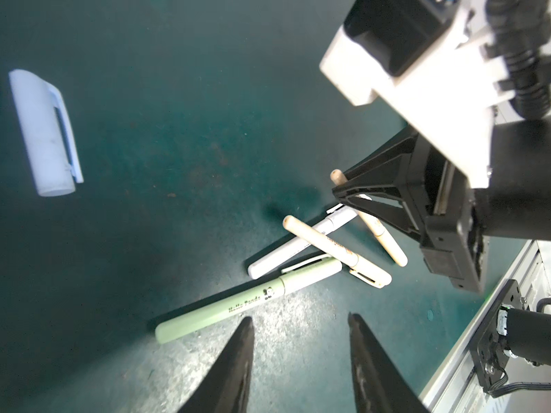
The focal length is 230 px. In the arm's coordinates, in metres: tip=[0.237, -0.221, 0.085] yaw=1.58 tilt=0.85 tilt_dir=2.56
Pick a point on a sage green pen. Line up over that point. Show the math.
Sage green pen: pixel (224, 308)
Where the gripper would land: (240, 301)
Error right in the image ~ -0.010 m
Error up in the image ~ -0.002 m
Image right, in the arm's axes = (cos(yaw), sin(yaw)) = (cos(1.58), sin(1.58)) = (-0.009, 1.000)
Image up, in the arm's axes = (-sin(yaw), cos(yaw)) = (-1.000, -0.009)
Move = error right * image right + error up * image up = -0.010 * (-0.009, 1.000) + (-0.002) * (-1.000, -0.009) = (0.002, -0.010) m
Target = tip + move = (0.237, -0.221) + (0.002, -0.010) = (0.239, -0.231) m
Length of the move = sqrt(0.002**2 + (-0.010)**2) = 0.010 m
Lined up to begin with (within 0.02 m)? 0.010 < 0.02, so yes
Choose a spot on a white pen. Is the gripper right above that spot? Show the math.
White pen: pixel (295, 247)
Where the gripper would land: (240, 301)
Error right in the image ~ 0.043 m
Error up in the image ~ 0.034 m
Image right, in the arm's axes = (cos(yaw), sin(yaw)) = (cos(1.58), sin(1.58)) = (-0.009, 1.000)
Image up, in the arm's axes = (-sin(yaw), cos(yaw)) = (-1.000, -0.009)
Move = error right * image right + error up * image up = 0.043 * (-0.009, 1.000) + 0.034 * (-1.000, -0.009) = (-0.034, 0.043) m
Target = tip + move = (0.237, -0.221) + (-0.034, 0.043) = (0.203, -0.178) m
Length of the move = sqrt((-0.034)**2 + 0.043**2) = 0.055 m
Lined up (within 0.02 m)? 0.055 >= 0.02, so no
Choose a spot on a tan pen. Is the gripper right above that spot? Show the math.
Tan pen: pixel (335, 250)
Where the gripper would land: (240, 301)
Error right in the image ~ 0.074 m
Error up in the image ~ 0.031 m
Image right, in the arm's axes = (cos(yaw), sin(yaw)) = (cos(1.58), sin(1.58)) = (-0.009, 1.000)
Image up, in the arm's axes = (-sin(yaw), cos(yaw)) = (-1.000, -0.009)
Move = error right * image right + error up * image up = 0.074 * (-0.009, 1.000) + 0.031 * (-1.000, -0.009) = (-0.032, 0.074) m
Target = tip + move = (0.237, -0.221) + (-0.032, 0.074) = (0.205, -0.147) m
Length of the move = sqrt((-0.032)**2 + 0.074**2) = 0.081 m
Lined up (within 0.02 m)? 0.081 >= 0.02, so no
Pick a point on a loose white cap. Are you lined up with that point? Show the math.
Loose white cap: pixel (46, 131)
Where the gripper would land: (240, 301)
Error right in the image ~ -0.103 m
Error up in the image ~ 0.084 m
Image right, in the arm's axes = (cos(yaw), sin(yaw)) = (cos(1.58), sin(1.58)) = (-0.009, 1.000)
Image up, in the arm's axes = (-sin(yaw), cos(yaw)) = (-1.000, -0.009)
Move = error right * image right + error up * image up = -0.103 * (-0.009, 1.000) + 0.084 * (-1.000, -0.009) = (-0.083, -0.104) m
Target = tip + move = (0.237, -0.221) + (-0.083, -0.104) = (0.154, -0.325) m
Length of the move = sqrt((-0.083)**2 + (-0.104)**2) = 0.133 m
Lined up (within 0.02 m)? 0.133 >= 0.02, so no
